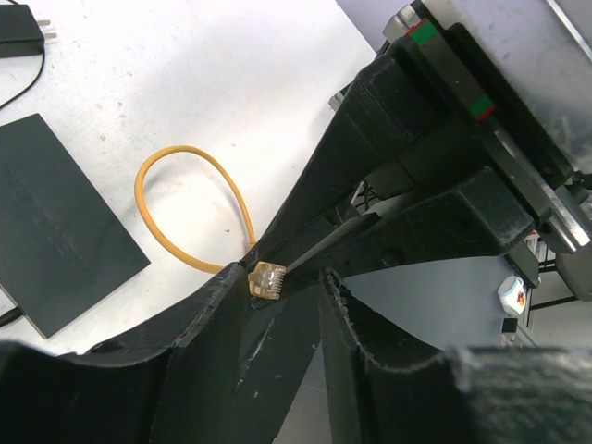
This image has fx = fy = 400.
The z-distance from the camera to the spot at pixel (38, 229) is 12 inches.
Checking the spot at pixel (422, 67) against the spot at pixel (536, 309), the farther from the camera turns out to be the spot at pixel (536, 309).
The estimated depth of the spot at pixel (508, 217) from the camera is 4 inches.
The spot at pixel (409, 114) sits 4 inches from the camera.
Seen from the camera, the spot at pixel (512, 232) lies at a depth of 4 inches.
From the viewpoint of this photo, the spot at pixel (489, 232) is 4 inches away.
The direct distance between the spot at pixel (422, 67) and the spot at pixel (489, 232) works out to 2 inches.
The straight-line distance between the spot at pixel (38, 229) and the spot at pixel (508, 217) is 13 inches.
